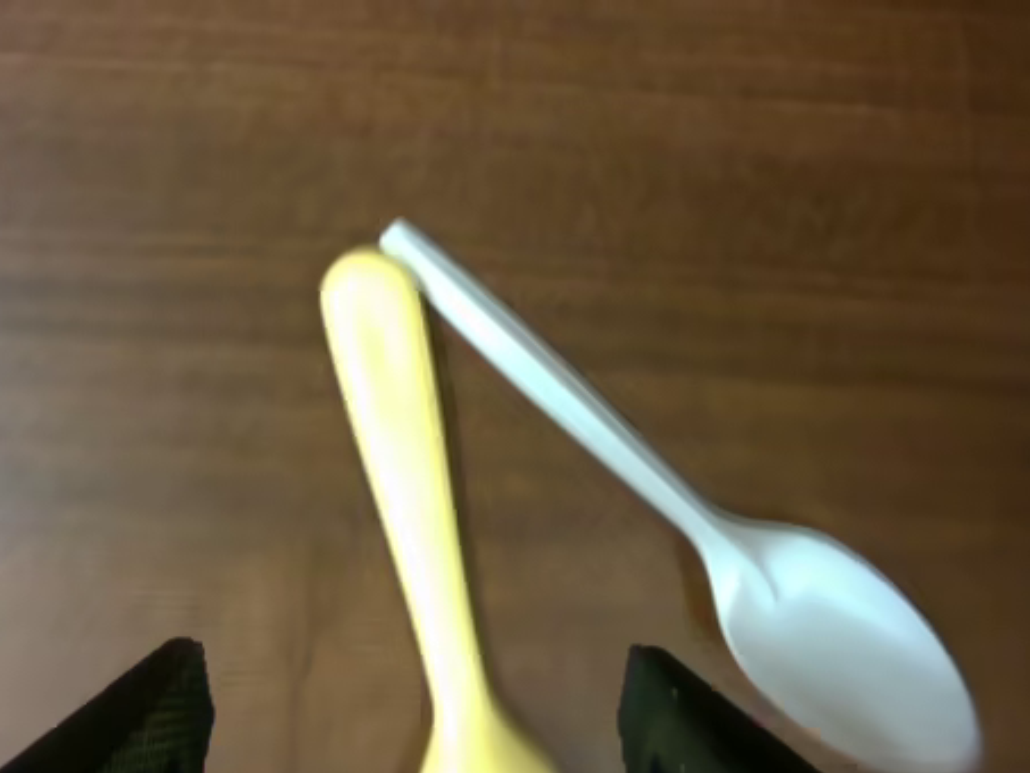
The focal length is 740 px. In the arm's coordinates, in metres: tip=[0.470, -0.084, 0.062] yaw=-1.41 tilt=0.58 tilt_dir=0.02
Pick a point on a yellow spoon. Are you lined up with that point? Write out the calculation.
Yellow spoon: at (417, 501)
Where the gripper would land: (384, 607)
Gap right in the image: about 0.007 m
Gap up in the image: about 0.024 m
Image right, in the arm's axes = (cos(yaw), sin(yaw)) = (cos(-1.41), sin(-1.41)) = (0.160, -0.987)
Image up, in the arm's axes = (-sin(yaw), cos(yaw)) = (0.987, 0.160)
Move = gap right * image right + gap up * image up = 0.007 * (0.160, -0.987) + 0.024 * (0.987, 0.160) = (0.025, -0.003) m
Goal = tip + move = (0.470, -0.084) + (0.025, -0.003) = (0.495, -0.087) m
Distance to move = sqrt(0.025^2 + (-0.003)^2) = 0.025 m
Lined up (within 0.02 m)? 0.025 >= 0.02, so no
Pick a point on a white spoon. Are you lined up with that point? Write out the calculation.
White spoon: at (785, 614)
Where the gripper would land: (384, 607)
Gap right in the image: about 0.092 m
Gap up in the image: about -0.002 m
Image right, in the arm's axes = (cos(yaw), sin(yaw)) = (cos(-1.41), sin(-1.41)) = (0.160, -0.987)
Image up, in the arm's axes = (-sin(yaw), cos(yaw)) = (0.987, 0.160)
Move = gap right * image right + gap up * image up = 0.092 * (0.160, -0.987) + (-0.002) * (0.987, 0.160) = (0.013, -0.091) m
Goal = tip + move = (0.470, -0.084) + (0.013, -0.091) = (0.483, -0.175) m
Distance to move = sqrt(0.013^2 + (-0.091)^2) = 0.092 m
Lined up (within 0.02 m)? 0.092 >= 0.02, so no
